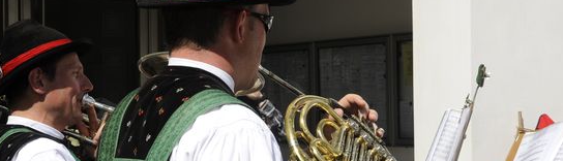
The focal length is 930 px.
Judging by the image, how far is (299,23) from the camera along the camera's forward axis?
23.0ft

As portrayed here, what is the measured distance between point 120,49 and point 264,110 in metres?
2.95

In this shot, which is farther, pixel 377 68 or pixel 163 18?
pixel 377 68

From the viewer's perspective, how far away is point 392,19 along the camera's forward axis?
6.25m

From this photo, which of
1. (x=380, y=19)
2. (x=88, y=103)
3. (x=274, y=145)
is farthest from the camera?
(x=380, y=19)

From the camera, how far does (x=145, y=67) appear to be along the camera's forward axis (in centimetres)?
352

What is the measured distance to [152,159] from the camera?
2.00 m

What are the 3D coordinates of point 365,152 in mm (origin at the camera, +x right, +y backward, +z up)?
(236, -2616, -201)

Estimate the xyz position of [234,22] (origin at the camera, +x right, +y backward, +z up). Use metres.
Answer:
(-0.10, -2.08, 0.13)

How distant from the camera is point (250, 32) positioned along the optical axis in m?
2.10

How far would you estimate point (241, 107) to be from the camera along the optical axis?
1968 millimetres

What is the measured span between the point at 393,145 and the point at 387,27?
0.81 m

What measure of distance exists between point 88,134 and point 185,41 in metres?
2.42

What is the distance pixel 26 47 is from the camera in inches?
139

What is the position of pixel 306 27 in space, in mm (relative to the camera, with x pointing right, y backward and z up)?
(189, -6951, 396)

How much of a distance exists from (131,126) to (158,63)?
1398 mm

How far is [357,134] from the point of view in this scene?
266 cm

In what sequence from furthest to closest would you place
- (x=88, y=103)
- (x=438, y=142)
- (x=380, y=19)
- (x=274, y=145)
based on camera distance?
(x=380, y=19), (x=88, y=103), (x=438, y=142), (x=274, y=145)

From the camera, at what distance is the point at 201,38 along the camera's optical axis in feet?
6.81

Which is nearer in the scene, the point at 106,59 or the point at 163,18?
the point at 163,18

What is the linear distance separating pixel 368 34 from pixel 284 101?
3.57 ft

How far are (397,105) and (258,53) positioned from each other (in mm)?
4285

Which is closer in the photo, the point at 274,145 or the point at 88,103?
the point at 274,145
